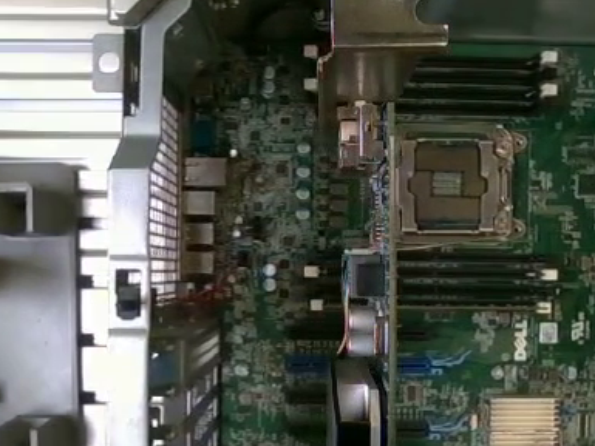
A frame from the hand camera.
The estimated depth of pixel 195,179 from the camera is 364 mm.
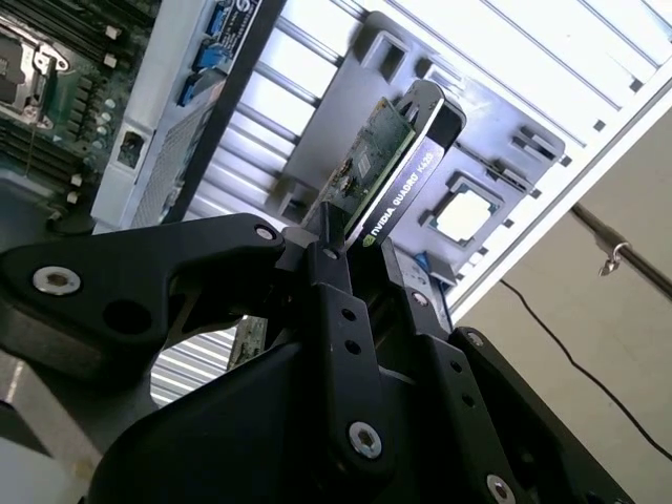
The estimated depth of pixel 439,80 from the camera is 332 mm.
